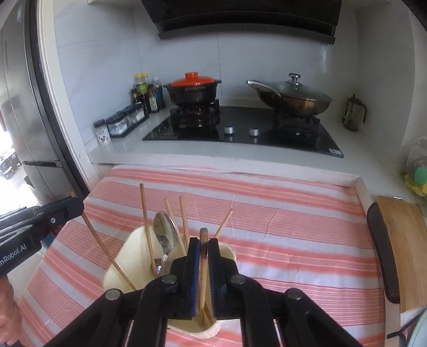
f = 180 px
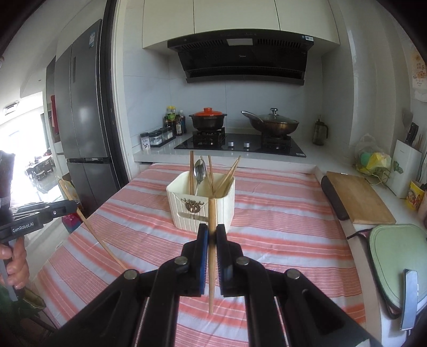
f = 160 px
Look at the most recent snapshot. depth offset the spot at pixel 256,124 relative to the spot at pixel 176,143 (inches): -7
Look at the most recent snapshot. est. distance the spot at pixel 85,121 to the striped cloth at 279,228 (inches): 52
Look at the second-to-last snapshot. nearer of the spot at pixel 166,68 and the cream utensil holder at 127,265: cream utensil holder at 127,265
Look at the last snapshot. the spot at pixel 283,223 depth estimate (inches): 17
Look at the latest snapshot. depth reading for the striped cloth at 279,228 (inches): 17
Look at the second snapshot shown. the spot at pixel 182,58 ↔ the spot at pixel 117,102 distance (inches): 23
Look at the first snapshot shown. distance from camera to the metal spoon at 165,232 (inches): 9
